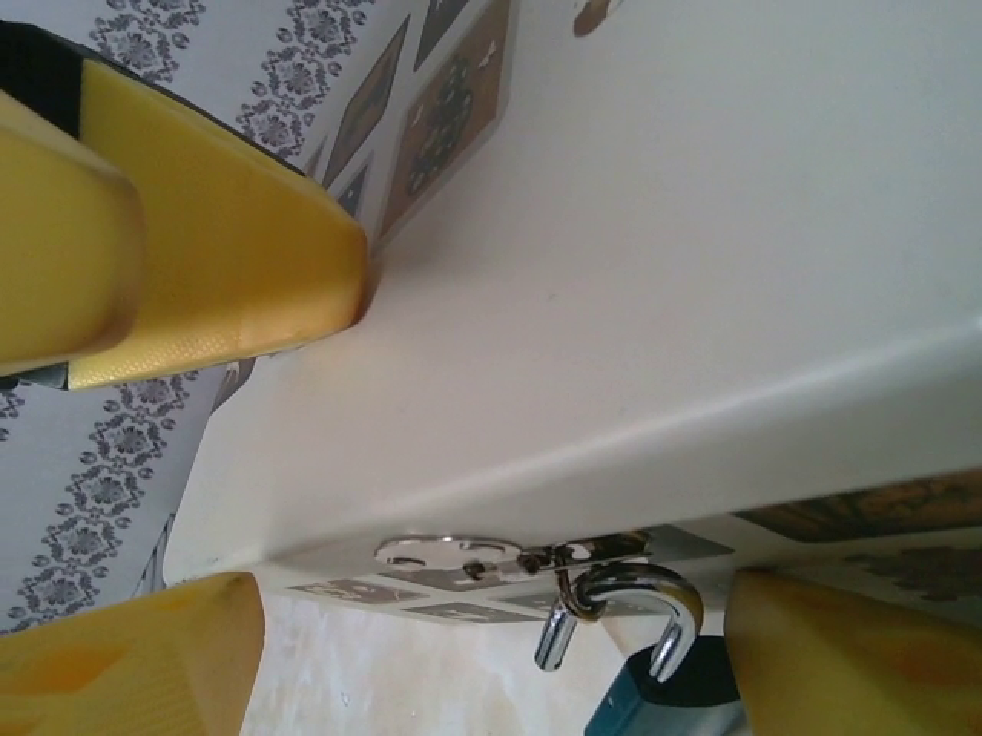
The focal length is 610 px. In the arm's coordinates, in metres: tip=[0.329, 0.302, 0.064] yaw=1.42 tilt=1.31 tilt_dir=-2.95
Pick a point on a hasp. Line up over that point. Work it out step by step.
Hasp: at (461, 549)
Going straight down, the gripper lands at: (495, 602)
Error right in the picture ≈ 0.020 m, ignoring height (the point only appears left of the landing spot because of the viewpoint)
Error up in the picture ≈ -0.003 m
Picture right, in the arm's axes = (cos(yaw), sin(yaw)) = (cos(1.42), sin(1.42)) = (0.150, 0.989)
Picture up, in the arm's axes = (-sin(yaw), cos(yaw)) = (-0.989, 0.150)
Move = error right × picture right + error up × picture up = 0.020 × (0.150, 0.989) + (-0.003) × (-0.989, 0.150) = (0.006, 0.019) m
Goal = tip + move = (0.329, 0.302) + (0.006, 0.019) = (0.335, 0.321) m
Length of the move = √(0.006² + 0.019²) = 0.01992 m
Lined up before the move (within 0.02 m)? 0.01992 < 0.02, so yes
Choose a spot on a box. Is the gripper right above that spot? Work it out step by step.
Box: at (691, 276)
Going straight down, the gripper lands at: (495, 602)
Error right in the picture ≈ 0.061 m
Error up in the picture ≈ -0.001 m
Picture right, in the arm's axes = (cos(yaw), sin(yaw)) = (cos(1.42), sin(1.42)) = (0.150, 0.989)
Picture up, in the arm's axes = (-sin(yaw), cos(yaw)) = (-0.989, 0.150)
Move = error right × picture right + error up × picture up = 0.061 × (0.150, 0.989) + (-0.001) × (-0.989, 0.150) = (0.010, 0.060) m
Goal = tip + move = (0.329, 0.302) + (0.010, 0.060) = (0.339, 0.362) m
Length of the move = √(0.010² + 0.060²) = 0.061 m
Lined up (within 0.02 m)? 0.061 ≥ 0.02, so no
